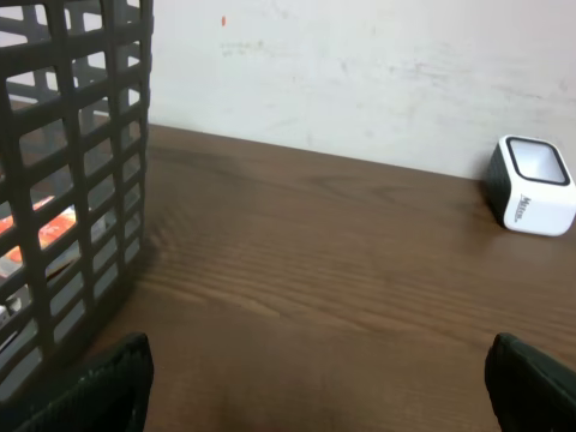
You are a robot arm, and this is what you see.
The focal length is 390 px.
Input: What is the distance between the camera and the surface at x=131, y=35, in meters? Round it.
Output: 0.22 m
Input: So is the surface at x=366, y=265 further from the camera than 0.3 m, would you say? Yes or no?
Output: yes
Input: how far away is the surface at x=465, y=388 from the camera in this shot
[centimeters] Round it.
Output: 27 cm
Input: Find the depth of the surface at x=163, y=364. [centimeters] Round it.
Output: 27 cm
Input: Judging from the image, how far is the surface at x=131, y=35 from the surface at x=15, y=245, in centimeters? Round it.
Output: 13 cm
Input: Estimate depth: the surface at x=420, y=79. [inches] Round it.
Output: 21 in
